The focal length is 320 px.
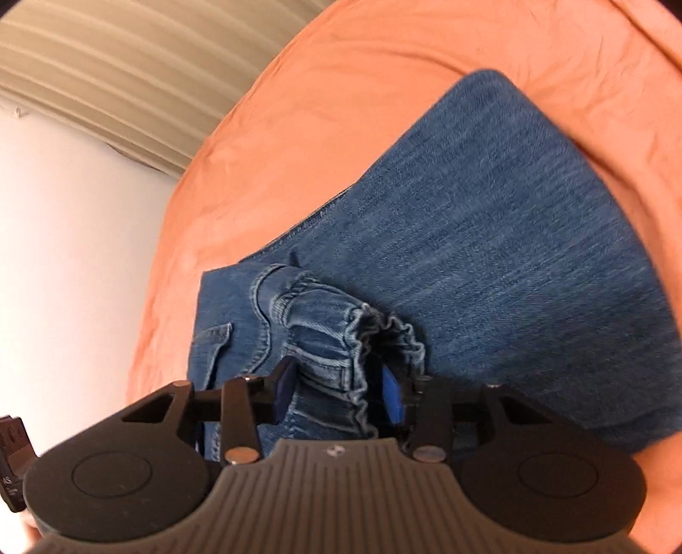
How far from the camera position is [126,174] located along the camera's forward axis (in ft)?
4.110

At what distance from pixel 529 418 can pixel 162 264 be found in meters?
0.796

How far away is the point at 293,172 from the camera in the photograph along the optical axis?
0.342 metres

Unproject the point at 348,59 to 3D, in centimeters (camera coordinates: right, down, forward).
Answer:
(0.4, -32.0, 35.9)

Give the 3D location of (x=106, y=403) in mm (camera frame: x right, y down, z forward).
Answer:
(-832, 401, 818)

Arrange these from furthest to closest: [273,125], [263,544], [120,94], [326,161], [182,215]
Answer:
[120,94] > [182,215] > [273,125] > [326,161] > [263,544]

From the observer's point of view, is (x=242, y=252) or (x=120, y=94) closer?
(x=242, y=252)

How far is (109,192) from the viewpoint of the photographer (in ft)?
3.748

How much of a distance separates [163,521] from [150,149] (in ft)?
5.835

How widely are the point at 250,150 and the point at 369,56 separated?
258 millimetres

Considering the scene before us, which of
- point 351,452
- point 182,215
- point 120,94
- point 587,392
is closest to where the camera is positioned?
point 351,452

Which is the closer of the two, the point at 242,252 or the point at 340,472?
the point at 340,472

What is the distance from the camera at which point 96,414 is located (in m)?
0.772

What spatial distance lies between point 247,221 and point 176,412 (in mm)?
348

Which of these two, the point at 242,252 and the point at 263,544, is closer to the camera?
the point at 263,544

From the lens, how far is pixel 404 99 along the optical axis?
0.812ft

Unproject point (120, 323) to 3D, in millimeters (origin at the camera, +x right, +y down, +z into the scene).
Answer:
(-862, 134, 992)

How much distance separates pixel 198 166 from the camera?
76.5 cm

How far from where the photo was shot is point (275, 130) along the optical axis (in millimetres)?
436

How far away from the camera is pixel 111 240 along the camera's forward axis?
1087 millimetres

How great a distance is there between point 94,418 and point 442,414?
1.191m

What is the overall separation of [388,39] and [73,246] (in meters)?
1.317

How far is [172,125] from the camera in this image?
122.1 centimetres
